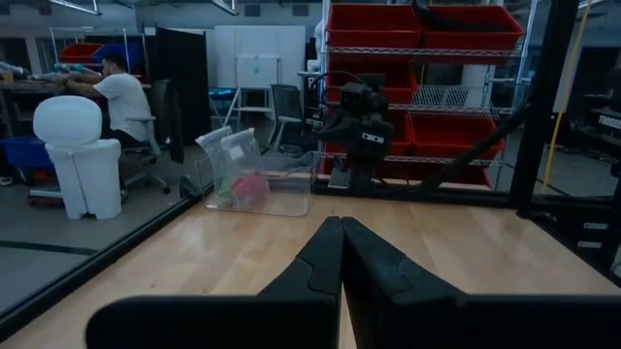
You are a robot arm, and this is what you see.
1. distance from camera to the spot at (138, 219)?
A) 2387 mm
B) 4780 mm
A
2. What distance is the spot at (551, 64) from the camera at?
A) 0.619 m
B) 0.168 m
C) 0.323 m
A
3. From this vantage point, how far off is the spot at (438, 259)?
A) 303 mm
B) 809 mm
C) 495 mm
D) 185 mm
C
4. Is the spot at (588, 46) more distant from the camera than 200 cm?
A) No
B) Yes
B
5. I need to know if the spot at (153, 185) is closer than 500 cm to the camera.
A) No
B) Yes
B
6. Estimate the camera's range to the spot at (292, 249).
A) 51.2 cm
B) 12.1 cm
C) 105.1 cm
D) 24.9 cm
A
